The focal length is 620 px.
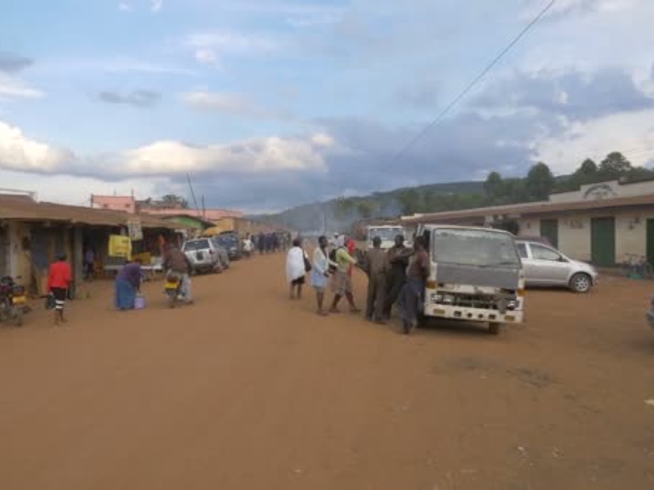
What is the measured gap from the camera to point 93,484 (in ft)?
14.0

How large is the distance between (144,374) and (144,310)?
7.72m

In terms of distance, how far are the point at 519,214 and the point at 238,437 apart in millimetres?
32177

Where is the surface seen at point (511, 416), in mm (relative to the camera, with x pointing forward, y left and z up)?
(6168, -1807, -1684)

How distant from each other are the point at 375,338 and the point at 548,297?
951 centimetres

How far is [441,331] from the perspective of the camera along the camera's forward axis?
11731 mm

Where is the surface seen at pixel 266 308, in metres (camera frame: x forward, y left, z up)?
(14.53, 1.44, -1.50)

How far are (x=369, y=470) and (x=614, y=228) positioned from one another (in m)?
26.4

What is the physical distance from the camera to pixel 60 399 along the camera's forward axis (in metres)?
6.48

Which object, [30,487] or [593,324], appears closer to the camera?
[30,487]

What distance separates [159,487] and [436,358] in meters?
5.49

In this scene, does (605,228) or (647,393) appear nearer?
(647,393)

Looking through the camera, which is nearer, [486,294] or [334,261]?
[486,294]

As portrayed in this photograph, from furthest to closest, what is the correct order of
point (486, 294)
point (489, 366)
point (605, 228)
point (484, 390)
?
point (605, 228), point (486, 294), point (489, 366), point (484, 390)

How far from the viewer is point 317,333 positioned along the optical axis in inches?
432

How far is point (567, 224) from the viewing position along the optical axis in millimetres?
31627

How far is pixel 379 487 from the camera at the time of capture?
4348 mm

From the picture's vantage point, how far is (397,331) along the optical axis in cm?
1141

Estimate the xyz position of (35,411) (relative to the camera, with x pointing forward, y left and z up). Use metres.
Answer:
(6.00, 2.88, -1.65)

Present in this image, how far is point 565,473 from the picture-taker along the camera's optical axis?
4756mm

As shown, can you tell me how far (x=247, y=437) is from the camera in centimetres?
529

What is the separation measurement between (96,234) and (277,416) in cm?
2432

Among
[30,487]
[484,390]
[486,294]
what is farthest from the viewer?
[486,294]
